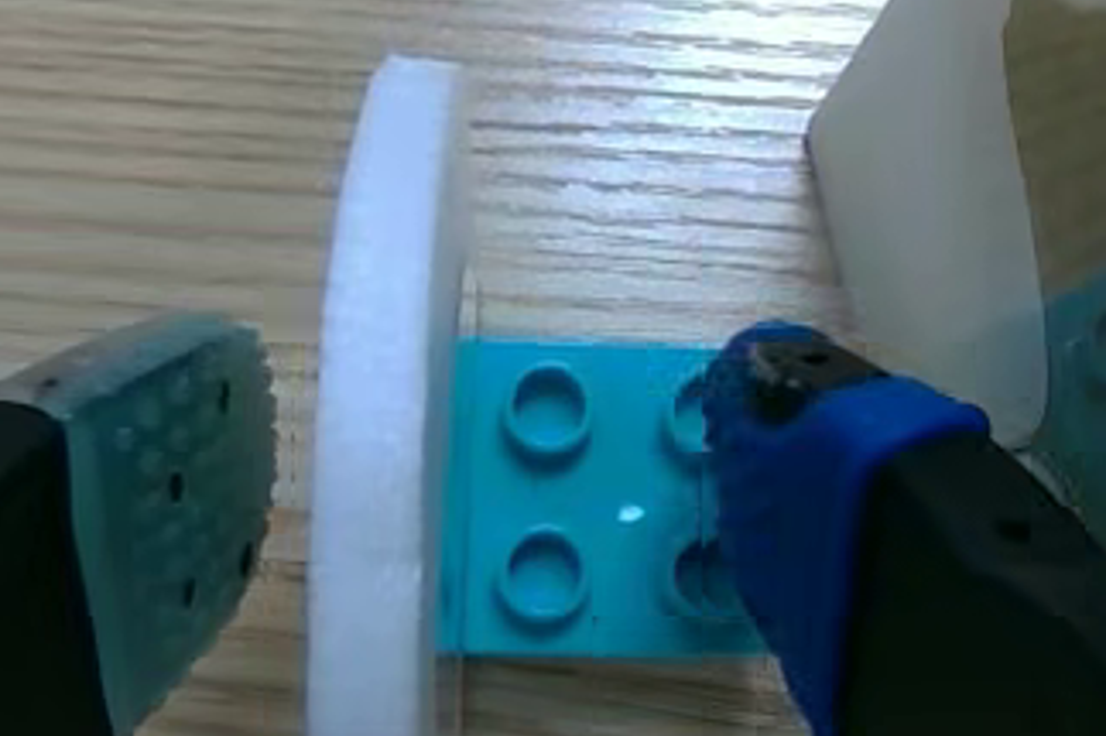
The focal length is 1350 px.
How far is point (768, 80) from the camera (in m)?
0.170
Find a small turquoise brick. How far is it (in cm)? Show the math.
Location: (580, 549)
Endpoints: (601, 655), (608, 343)
Size in the image = √((608 − 601)² + (655 − 343)²) = 312 px
True size ≈ 3.4 cm
Distance from the camera = focal length × true size / size in the image = 1350 × 3.4 / 312 = 14.7 cm
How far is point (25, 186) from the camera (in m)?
0.164
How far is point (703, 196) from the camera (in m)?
0.167
